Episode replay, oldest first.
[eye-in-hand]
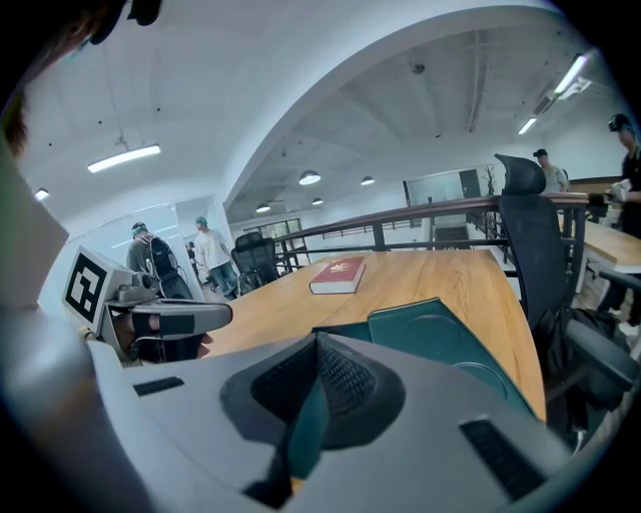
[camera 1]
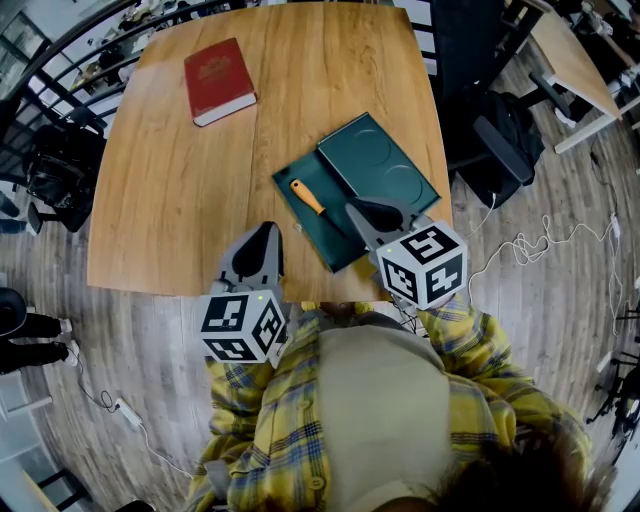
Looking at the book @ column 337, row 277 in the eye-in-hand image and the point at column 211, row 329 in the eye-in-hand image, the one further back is the book @ column 337, row 277 in the eye-in-hand image.
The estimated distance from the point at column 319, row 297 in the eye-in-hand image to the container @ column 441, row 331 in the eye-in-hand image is 15.8 inches.
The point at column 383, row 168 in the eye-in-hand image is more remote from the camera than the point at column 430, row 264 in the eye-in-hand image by 170.4 inches.
